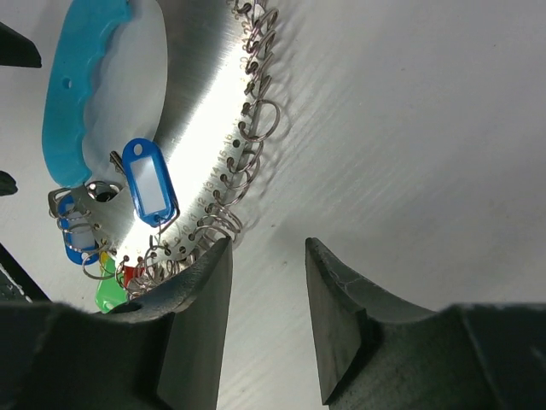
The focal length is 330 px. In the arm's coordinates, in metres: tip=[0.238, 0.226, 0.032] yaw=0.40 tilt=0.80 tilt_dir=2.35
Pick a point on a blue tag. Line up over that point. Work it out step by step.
Blue tag: pixel (145, 166)
Where the gripper would land: (286, 231)
Error right in the image ≈ -0.075 m
Error up in the image ≈ 0.033 m
Image right, in the arm's axes = (cos(yaw), sin(yaw)) = (cos(0.40), sin(0.40)) = (0.921, 0.389)
Image up, in the arm's axes = (-sin(yaw), cos(yaw)) = (-0.389, 0.921)
Move = error right · image right + error up · image up = -0.075 · (0.921, 0.389) + 0.033 · (-0.389, 0.921) = (-0.082, 0.001) m
Target = tip + move = (0.238, 0.226) + (-0.082, 0.001) = (0.156, 0.227) m
Length of the move = √((-0.082)² + 0.001²) = 0.082 m
Lined up before moving (within 0.02 m)? 0.082 ≥ 0.02, so no
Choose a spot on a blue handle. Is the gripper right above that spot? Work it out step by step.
Blue handle: pixel (91, 20)
Where the gripper would land: (286, 231)
Error right in the image ≈ -0.105 m
Error up in the image ≈ 0.111 m
Image right, in the arm's axes = (cos(yaw), sin(yaw)) = (cos(0.40), sin(0.40)) = (0.921, 0.389)
Image up, in the arm's axes = (-sin(yaw), cos(yaw)) = (-0.389, 0.921)
Move = error right · image right + error up · image up = -0.105 · (0.921, 0.389) + 0.111 · (-0.389, 0.921) = (-0.140, 0.061) m
Target = tip + move = (0.238, 0.226) + (-0.140, 0.061) = (0.098, 0.287) m
Length of the move = √((-0.140)² + 0.061²) = 0.153 m
Lined up (within 0.02 m)? 0.153 ≥ 0.02, so no
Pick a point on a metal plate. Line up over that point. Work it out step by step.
Metal plate: pixel (207, 80)
Where the gripper would land: (286, 231)
Error right in the image ≈ -0.043 m
Error up in the image ≈ 0.078 m
Image right, in the arm's axes = (cos(yaw), sin(yaw)) = (cos(0.40), sin(0.40)) = (0.921, 0.389)
Image up, in the arm's axes = (-sin(yaw), cos(yaw)) = (-0.389, 0.921)
Move = error right · image right + error up · image up = -0.043 · (0.921, 0.389) + 0.078 · (-0.389, 0.921) = (-0.070, 0.055) m
Target = tip + move = (0.238, 0.226) + (-0.070, 0.055) = (0.168, 0.281) m
Length of the move = √((-0.070)² + 0.055²) = 0.089 m
Lined up before moving (within 0.02 m)? 0.089 ≥ 0.02, so no
